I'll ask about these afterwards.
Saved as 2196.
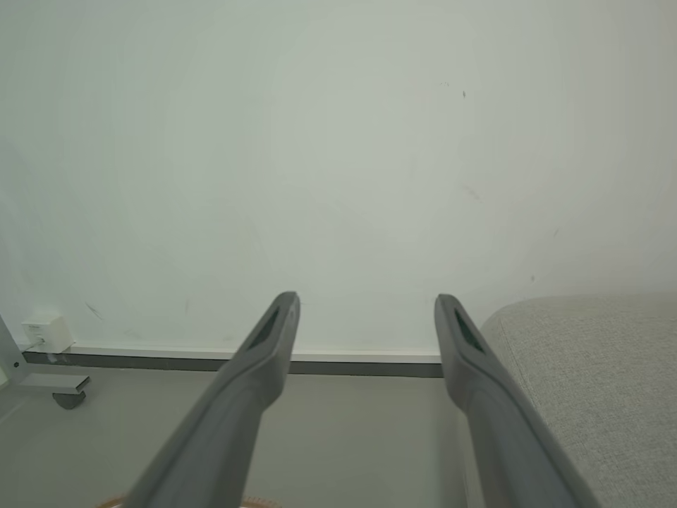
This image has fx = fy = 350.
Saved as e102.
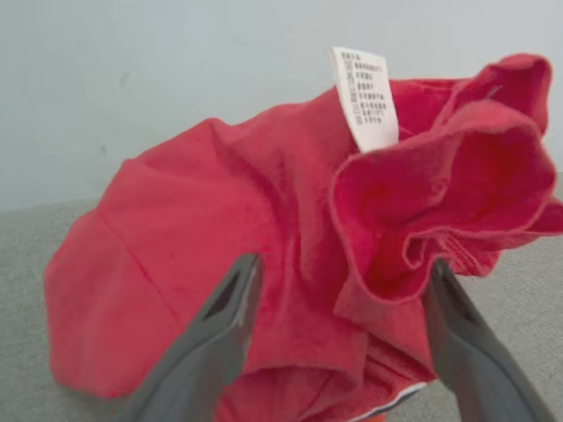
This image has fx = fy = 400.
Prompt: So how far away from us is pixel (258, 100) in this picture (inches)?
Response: 20.5 inches, roughly.

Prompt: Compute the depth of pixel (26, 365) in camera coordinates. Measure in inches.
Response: Around 7.6 inches.

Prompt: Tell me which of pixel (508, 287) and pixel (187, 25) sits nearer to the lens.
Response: Pixel (508, 287), I think.

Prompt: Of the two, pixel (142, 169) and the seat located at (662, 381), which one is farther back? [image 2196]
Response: Pixel (142, 169).

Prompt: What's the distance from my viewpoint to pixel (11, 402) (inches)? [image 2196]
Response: The depth is 32.8 inches.

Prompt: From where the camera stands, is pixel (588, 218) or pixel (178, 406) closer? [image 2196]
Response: It looks like pixel (588, 218) is nearer.

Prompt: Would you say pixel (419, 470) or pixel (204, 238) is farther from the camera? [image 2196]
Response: Pixel (204, 238) lies farther out.

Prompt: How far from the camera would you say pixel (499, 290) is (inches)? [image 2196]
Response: It's 26.5 inches away.

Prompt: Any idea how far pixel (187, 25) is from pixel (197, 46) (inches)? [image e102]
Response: 0.9 inches or so.

